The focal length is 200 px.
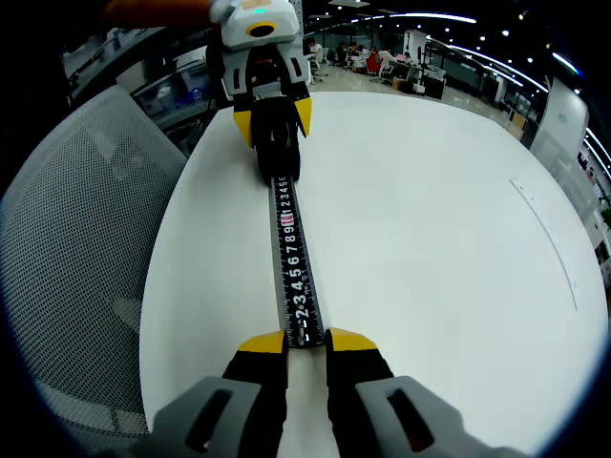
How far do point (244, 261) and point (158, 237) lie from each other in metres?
0.121

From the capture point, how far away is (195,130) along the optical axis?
115.8 cm

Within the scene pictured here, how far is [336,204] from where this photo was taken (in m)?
0.194

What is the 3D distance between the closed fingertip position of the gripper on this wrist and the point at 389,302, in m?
0.057

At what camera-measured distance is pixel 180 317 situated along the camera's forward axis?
0.131 m

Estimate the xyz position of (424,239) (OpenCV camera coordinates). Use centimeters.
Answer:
(10.7, 0.3, 16.6)

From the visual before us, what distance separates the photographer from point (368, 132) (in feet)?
0.969

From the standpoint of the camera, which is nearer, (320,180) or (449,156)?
(320,180)

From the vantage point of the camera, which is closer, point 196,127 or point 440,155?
point 440,155

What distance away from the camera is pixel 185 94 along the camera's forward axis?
2.679 ft

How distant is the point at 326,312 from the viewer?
0.438ft

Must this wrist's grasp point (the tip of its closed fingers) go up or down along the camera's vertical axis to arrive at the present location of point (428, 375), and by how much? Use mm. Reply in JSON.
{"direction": "down", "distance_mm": 36}

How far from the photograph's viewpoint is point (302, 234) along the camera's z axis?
0.526 feet

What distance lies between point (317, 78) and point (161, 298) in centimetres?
500.3

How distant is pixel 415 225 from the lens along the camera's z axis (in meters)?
0.176

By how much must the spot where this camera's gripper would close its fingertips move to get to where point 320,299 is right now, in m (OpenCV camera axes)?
(0.004, -0.016, 0.014)

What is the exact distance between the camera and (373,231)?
174mm

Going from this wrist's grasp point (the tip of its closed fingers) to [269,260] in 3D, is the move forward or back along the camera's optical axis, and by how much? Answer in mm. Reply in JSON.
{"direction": "forward", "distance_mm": 35}

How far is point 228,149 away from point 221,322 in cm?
26.1

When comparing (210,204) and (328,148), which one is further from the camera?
(328,148)

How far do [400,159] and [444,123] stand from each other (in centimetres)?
30.2

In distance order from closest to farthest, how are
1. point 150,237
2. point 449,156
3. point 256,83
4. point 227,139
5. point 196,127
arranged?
point 150,237 < point 449,156 < point 227,139 < point 256,83 < point 196,127

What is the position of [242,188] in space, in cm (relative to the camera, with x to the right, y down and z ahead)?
(-7.5, -5.4, 21.8)

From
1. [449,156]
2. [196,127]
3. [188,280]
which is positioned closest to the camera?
[188,280]

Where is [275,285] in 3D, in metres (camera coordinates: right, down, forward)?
(-0.025, 0.038, 0.147)

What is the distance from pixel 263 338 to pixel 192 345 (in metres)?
0.077

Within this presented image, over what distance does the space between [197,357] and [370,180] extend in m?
0.239
